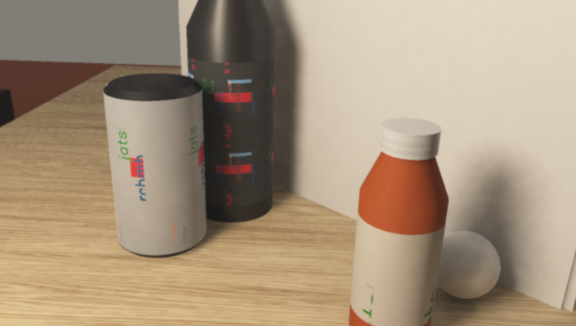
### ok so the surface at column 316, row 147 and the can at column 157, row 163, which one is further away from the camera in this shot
the surface at column 316, row 147

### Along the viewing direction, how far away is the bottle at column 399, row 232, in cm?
I'd say 27.0 cm.

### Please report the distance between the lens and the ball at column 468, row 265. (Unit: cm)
It's 32.4 cm away.

